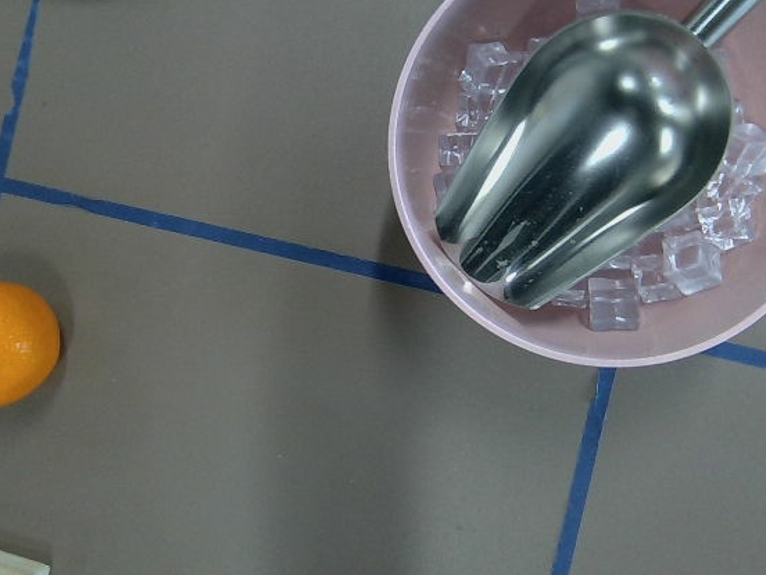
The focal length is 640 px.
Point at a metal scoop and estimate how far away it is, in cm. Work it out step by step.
Pixel: (607, 135)
Edge pixels: (549, 41), (720, 160)
Apparent span = sqrt((720 - 549)^2 + (160 - 41)^2) = 208 px
True span: about 9.2 cm
Depth = focal length * true span / apparent span = 640 * 9.2 / 208 = 28.3 cm
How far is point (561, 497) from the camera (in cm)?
38.1
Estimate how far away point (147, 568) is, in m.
0.404
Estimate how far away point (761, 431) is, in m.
0.372
